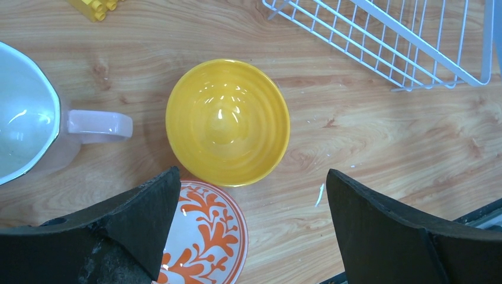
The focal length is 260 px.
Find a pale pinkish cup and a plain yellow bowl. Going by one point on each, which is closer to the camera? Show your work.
Pale pinkish cup: at (35, 127), depth ≈ 22.0 cm
Plain yellow bowl: at (227, 115), depth ≈ 28.0 cm
Compare the depths: 22.0 < 28.0
Answer: pale pinkish cup
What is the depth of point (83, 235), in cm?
6.4
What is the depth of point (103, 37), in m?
0.255
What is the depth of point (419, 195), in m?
0.421
